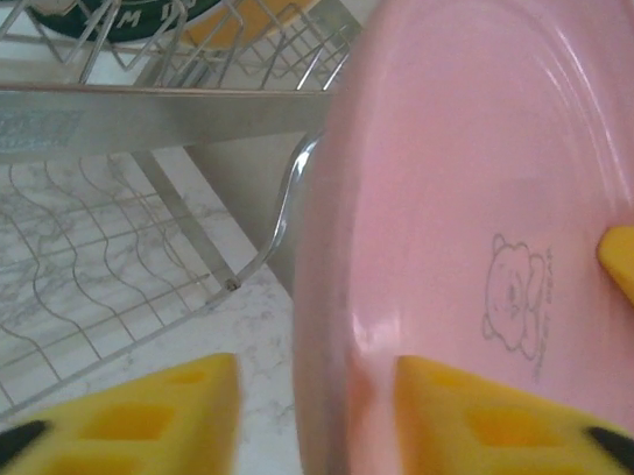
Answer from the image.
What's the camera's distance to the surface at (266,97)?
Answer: Approximately 198mm.
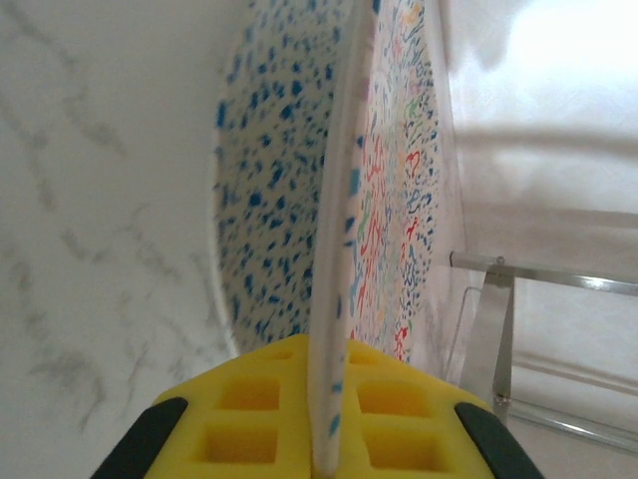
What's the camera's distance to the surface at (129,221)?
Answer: Approximately 114mm.
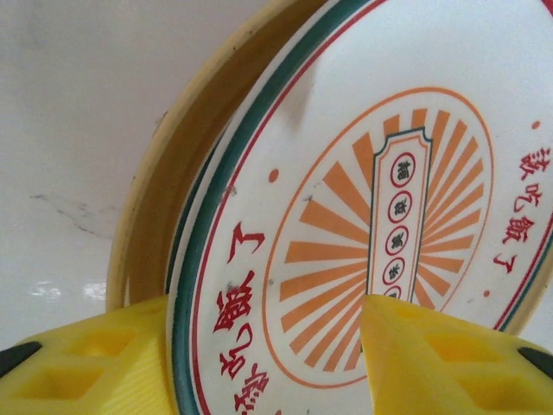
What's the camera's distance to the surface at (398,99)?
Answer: Approximately 93mm.
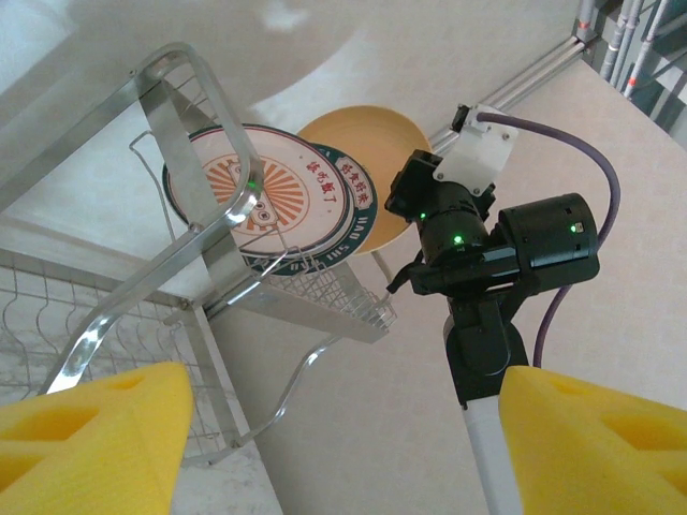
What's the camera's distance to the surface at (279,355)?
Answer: Approximately 897mm.
